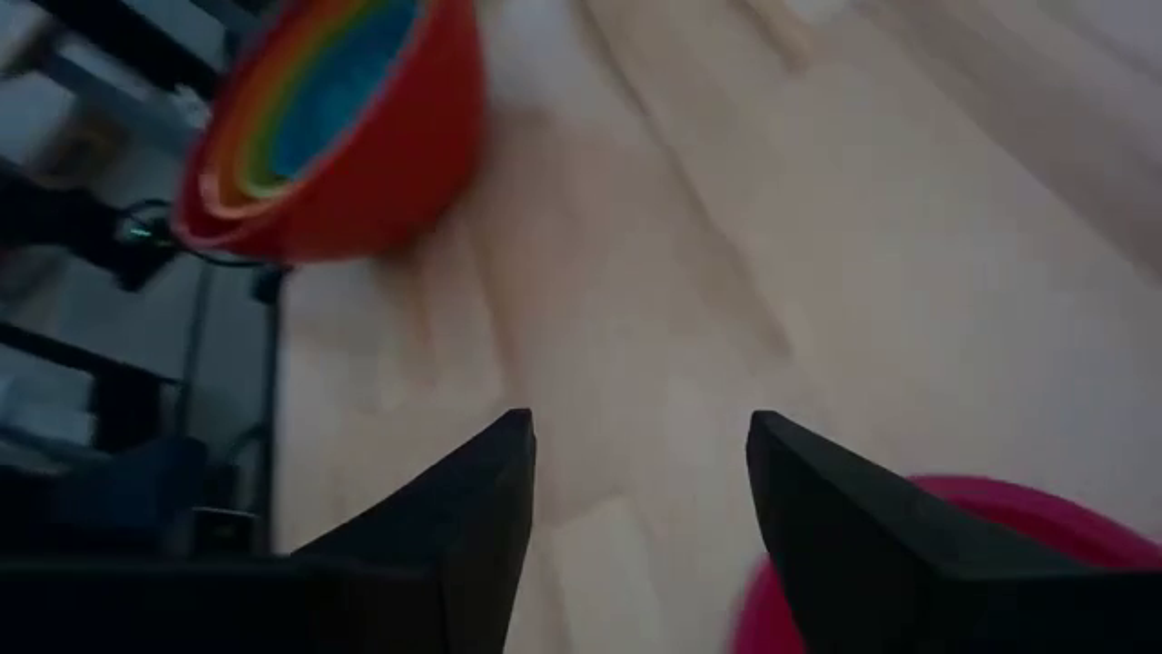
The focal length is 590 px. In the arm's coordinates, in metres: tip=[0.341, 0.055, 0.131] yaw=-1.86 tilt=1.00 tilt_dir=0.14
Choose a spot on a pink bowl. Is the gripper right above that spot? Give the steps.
Pink bowl: pixel (854, 578)
Spot straight below the gripper: (826, 540)
Offset right in the picture ≈ 0.034 m
Offset up in the picture ≈ -0.029 m
Picture right, in the arm's axes = (cos(yaw), sin(yaw)) = (cos(-1.86), sin(-1.86)) = (-0.285, -0.958)
Picture up, in the arm's axes = (-sin(yaw), cos(yaw)) = (0.958, -0.285)
Move = offset right × picture right + offset up × picture up = 0.034 × (-0.285, -0.958) + (-0.029) × (0.958, -0.285) = (-0.037, -0.024) m
Target = tip + move = (0.341, 0.055) + (-0.037, -0.024) = (0.304, 0.031) m
Distance to move = √((-0.037)² + (-0.024)²) = 0.044 m
Lined up (within 0.02 m)? 0.044 ≥ 0.02, so no
